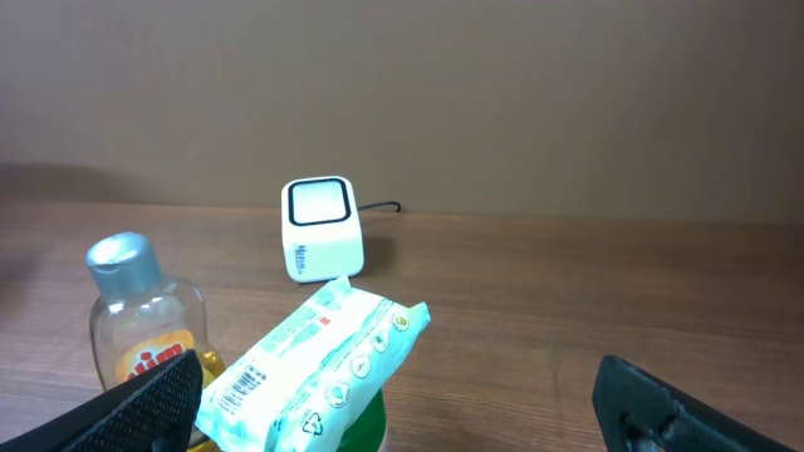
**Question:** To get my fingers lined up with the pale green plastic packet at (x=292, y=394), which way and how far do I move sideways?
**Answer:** Left 0.049 m.

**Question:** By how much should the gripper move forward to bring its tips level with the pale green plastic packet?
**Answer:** About 0.064 m.

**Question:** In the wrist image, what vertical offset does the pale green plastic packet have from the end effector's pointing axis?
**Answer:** Down 0.076 m.

